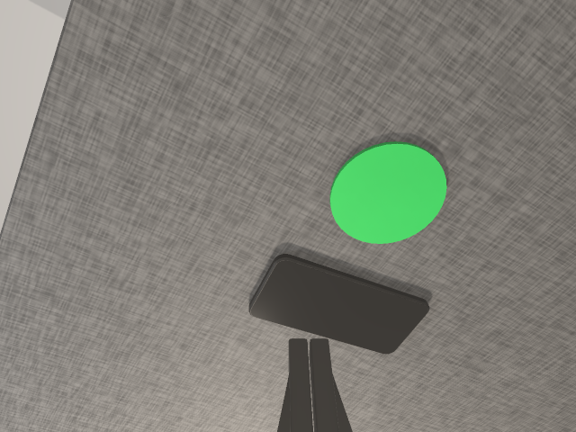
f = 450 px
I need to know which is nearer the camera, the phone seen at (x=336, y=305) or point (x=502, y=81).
Point (x=502, y=81), by the look of it.
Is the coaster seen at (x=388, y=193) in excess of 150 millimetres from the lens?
Yep
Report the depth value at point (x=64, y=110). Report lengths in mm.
305 millimetres.
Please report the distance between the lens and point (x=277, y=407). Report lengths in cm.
The depth is 50.3 centimetres.
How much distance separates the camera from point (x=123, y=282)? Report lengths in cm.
About 39.1 centimetres.
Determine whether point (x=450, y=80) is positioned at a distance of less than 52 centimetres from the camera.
Yep
